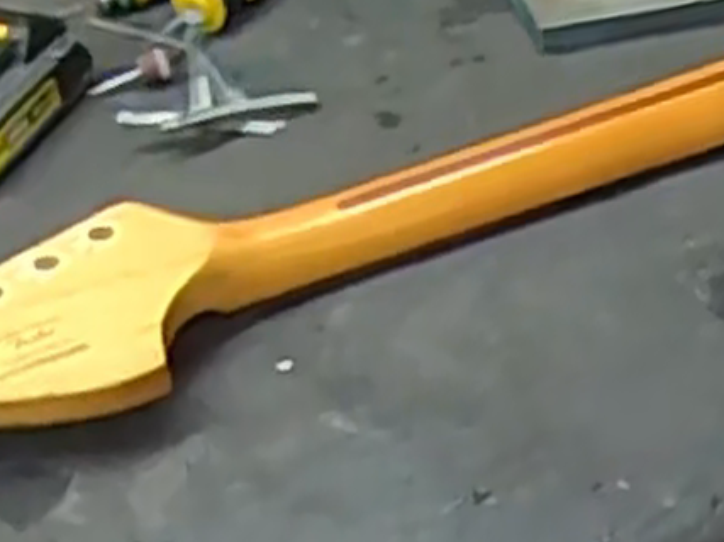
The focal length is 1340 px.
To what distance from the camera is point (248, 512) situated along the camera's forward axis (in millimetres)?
449

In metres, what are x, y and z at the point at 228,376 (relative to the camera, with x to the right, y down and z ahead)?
(-0.049, 0.040, 0.499)

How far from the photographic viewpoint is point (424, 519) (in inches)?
17.24

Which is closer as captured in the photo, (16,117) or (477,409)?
(477,409)

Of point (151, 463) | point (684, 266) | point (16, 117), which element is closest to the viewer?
point (151, 463)

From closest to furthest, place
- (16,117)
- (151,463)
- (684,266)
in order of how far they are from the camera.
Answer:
(151,463) < (684,266) < (16,117)

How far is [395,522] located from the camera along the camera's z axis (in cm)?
43.6

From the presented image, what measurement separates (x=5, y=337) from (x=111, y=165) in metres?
0.149

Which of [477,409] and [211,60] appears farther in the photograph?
[211,60]

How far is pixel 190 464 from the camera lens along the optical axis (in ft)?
1.522

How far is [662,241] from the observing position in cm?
53.4

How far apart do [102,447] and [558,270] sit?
188 millimetres

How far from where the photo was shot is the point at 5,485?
0.462 meters

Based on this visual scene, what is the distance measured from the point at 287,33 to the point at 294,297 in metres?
0.194

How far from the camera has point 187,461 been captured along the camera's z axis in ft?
1.526

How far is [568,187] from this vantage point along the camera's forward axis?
550 mm

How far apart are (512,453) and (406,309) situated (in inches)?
3.40

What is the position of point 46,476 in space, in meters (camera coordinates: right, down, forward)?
(-0.109, 0.071, 0.467)

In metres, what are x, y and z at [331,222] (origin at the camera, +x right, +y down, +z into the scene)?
(-0.012, -0.019, 0.530)

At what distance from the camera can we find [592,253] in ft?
1.744

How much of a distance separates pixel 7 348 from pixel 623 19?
0.338 m

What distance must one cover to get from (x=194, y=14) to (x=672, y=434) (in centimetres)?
32.9

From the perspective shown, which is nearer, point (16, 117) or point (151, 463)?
point (151, 463)
